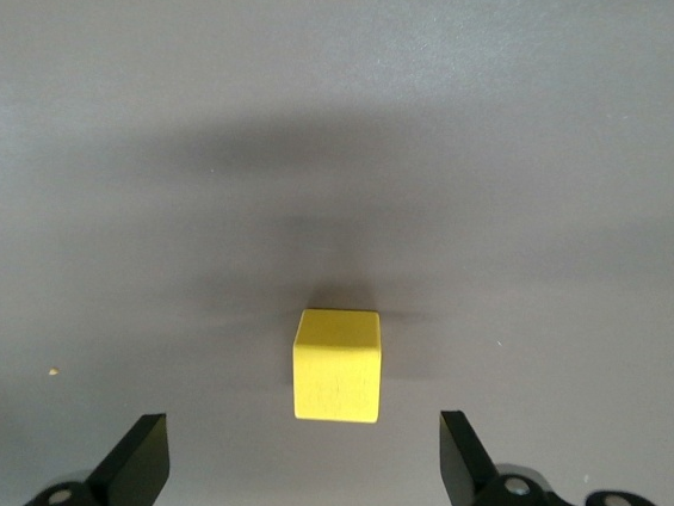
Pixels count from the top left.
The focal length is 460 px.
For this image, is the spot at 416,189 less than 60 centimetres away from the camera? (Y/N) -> Y.
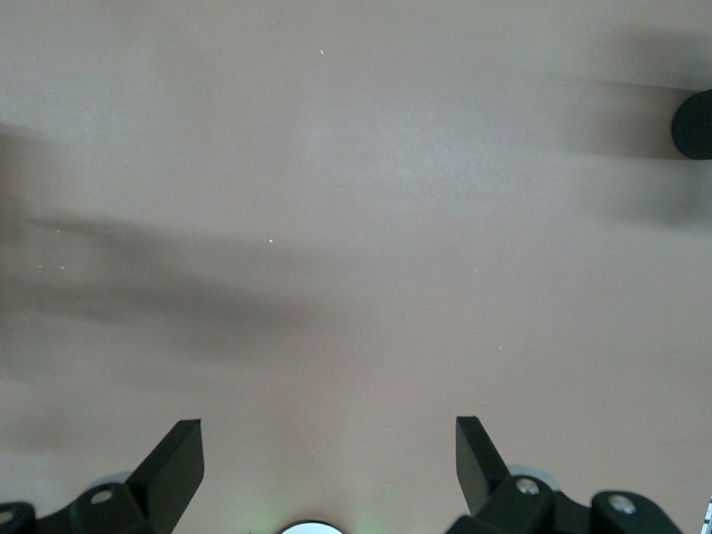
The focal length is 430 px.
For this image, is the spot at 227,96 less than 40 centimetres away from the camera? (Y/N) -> N.
